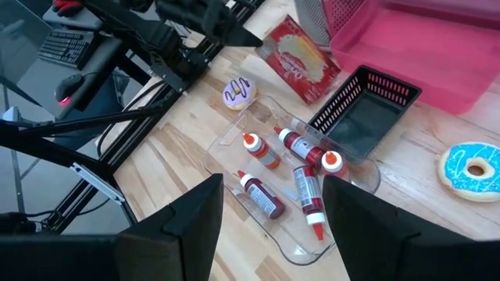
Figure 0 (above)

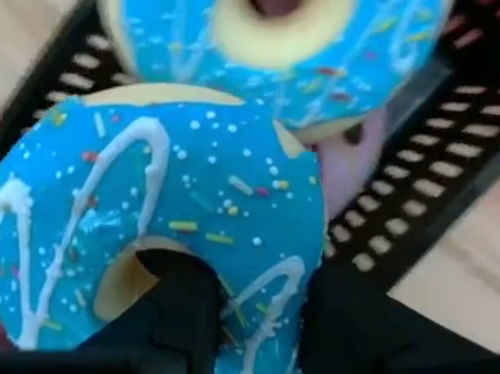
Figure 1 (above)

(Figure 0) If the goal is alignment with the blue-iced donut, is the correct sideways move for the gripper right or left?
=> right
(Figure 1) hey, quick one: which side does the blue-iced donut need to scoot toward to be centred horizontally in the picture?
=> right
